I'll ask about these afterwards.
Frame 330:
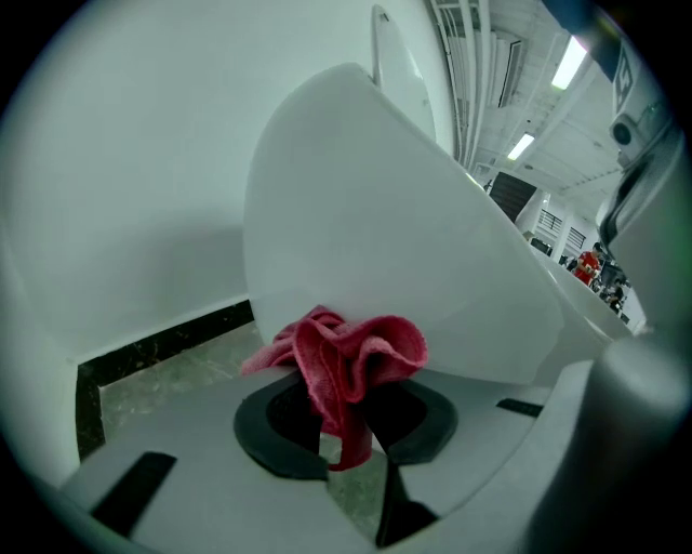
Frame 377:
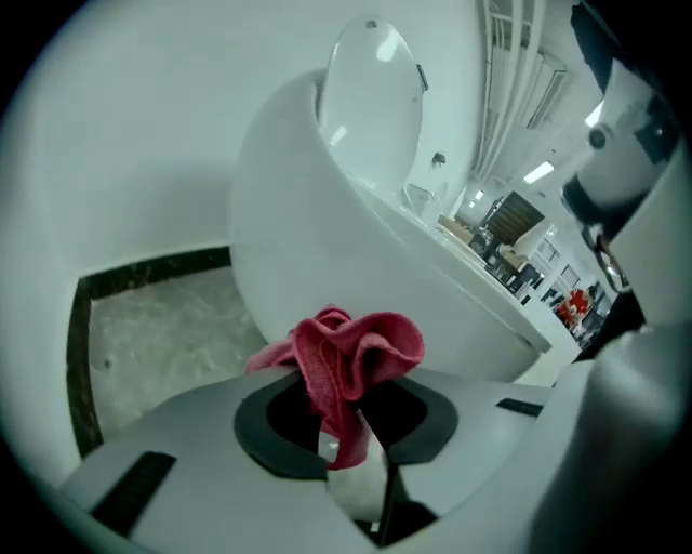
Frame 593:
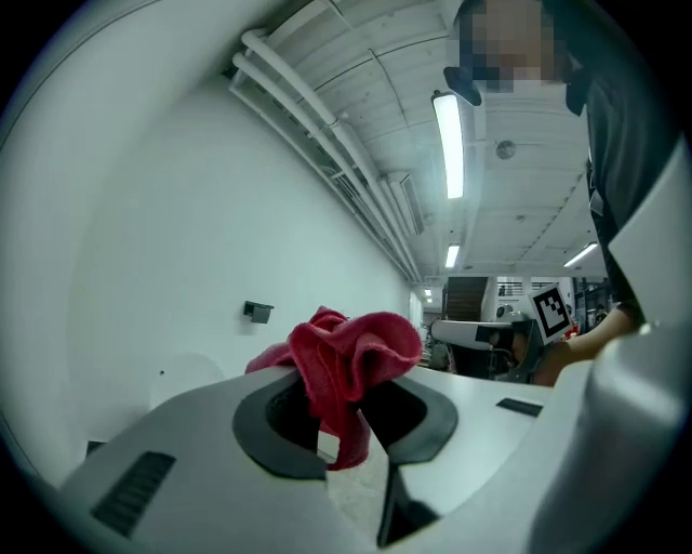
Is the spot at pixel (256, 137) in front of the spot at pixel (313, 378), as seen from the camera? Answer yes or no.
no
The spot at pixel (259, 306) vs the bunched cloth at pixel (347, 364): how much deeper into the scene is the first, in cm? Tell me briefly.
Roughly 86.9 centimeters farther from the camera.
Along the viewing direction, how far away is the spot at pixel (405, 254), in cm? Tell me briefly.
About 301.1 centimeters.
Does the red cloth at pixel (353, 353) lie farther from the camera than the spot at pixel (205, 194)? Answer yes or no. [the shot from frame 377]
no
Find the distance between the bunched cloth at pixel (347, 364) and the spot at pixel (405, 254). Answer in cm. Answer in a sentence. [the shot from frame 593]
It's about 321.0 centimeters.
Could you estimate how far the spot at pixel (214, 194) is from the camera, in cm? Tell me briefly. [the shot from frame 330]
About 28.7 centimeters from the camera.
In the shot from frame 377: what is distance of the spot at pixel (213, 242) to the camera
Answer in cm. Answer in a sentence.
Its depth is about 44.7 centimeters.
